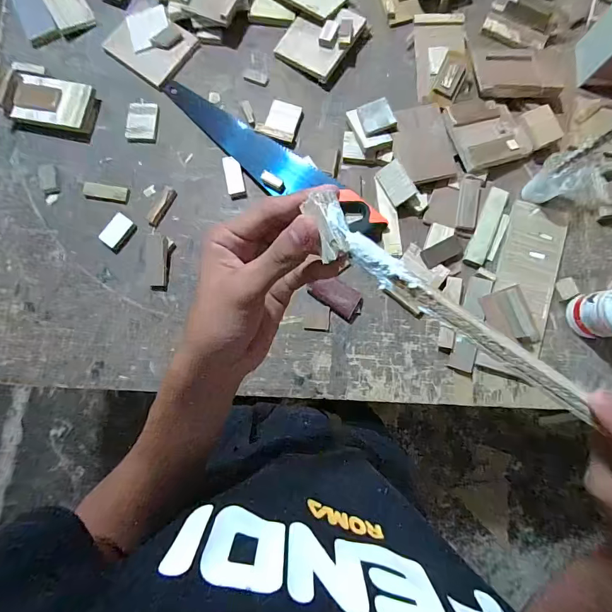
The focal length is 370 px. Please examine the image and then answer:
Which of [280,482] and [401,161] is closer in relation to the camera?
[280,482]

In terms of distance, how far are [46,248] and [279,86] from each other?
0.58 metres

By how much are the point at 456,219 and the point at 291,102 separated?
0.41m

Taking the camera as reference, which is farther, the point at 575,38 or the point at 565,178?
the point at 575,38

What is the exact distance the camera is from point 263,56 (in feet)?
2.54

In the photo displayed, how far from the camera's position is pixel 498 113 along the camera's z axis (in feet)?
2.36

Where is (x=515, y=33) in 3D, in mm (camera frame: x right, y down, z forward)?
(432, -560, 758)

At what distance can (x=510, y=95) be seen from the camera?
27.87 inches

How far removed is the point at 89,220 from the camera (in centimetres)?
73.5

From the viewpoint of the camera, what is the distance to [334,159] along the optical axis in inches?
28.71

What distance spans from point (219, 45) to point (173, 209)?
37.1 cm

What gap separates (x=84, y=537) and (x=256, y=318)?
21.0 cm

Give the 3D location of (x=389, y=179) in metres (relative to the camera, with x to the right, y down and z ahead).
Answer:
(0.159, -0.240, 0.701)

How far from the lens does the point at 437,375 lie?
68.3 centimetres

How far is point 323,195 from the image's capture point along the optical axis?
208mm

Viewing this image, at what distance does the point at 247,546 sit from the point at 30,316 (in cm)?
70.5

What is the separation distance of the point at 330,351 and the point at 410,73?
0.59 m

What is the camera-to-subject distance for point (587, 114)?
738 mm

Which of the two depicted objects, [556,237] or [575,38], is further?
[575,38]

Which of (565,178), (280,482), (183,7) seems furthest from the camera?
(183,7)

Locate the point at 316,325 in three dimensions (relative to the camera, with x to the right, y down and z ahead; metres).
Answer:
(0.020, 0.037, 0.700)

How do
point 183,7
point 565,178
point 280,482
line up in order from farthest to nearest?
point 183,7 → point 565,178 → point 280,482

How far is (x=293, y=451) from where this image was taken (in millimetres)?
387
